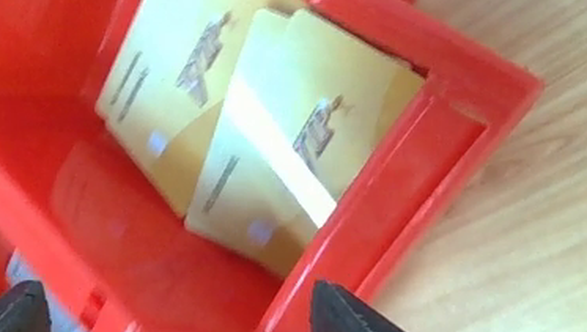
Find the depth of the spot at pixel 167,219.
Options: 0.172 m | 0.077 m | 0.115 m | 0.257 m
0.257 m
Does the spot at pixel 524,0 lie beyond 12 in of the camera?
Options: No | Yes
No
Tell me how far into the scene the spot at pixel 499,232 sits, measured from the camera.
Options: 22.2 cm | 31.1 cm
22.2 cm
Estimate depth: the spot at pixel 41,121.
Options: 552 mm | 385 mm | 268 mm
268 mm
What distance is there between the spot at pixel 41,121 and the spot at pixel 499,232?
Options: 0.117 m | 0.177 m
0.177 m
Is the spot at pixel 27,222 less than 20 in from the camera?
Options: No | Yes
Yes
